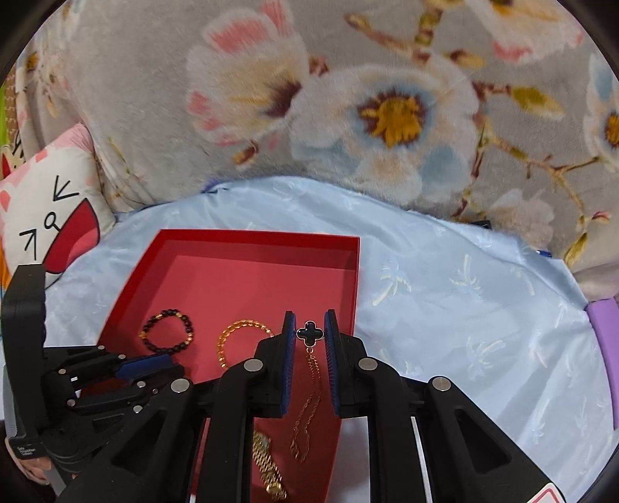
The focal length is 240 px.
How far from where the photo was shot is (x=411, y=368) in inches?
7.25

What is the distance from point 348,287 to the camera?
0.235m

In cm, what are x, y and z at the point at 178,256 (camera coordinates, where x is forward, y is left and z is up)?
(28.8, 17.8, 0.5)

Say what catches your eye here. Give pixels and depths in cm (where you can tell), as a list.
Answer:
- gold bangle (242, 337)
- white cartoon cushion (47, 217)
- red tray (247, 236): 24.1 cm
- black bead bracelet (166, 330)
- gold watch (267, 469)
- grey floral blanket (348, 96): 19.8 cm

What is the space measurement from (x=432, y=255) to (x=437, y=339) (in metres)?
0.094

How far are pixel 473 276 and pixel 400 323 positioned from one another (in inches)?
3.96

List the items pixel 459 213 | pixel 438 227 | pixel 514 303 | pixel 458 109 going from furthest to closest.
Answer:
pixel 459 213
pixel 438 227
pixel 514 303
pixel 458 109

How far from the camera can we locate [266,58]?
0.576 ft

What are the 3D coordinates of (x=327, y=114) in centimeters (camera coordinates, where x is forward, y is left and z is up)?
(22.2, -1.8, 15.5)

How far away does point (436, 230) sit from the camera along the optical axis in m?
0.252

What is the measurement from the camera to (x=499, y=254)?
22.8 centimetres

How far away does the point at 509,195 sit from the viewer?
21.6cm

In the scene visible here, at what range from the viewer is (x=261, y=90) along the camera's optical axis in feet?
0.688

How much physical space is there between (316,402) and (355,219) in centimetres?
19.6

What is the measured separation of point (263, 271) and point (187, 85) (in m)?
0.256

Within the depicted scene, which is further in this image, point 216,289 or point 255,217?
point 255,217

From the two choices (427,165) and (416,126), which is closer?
(416,126)

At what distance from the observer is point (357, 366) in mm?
77
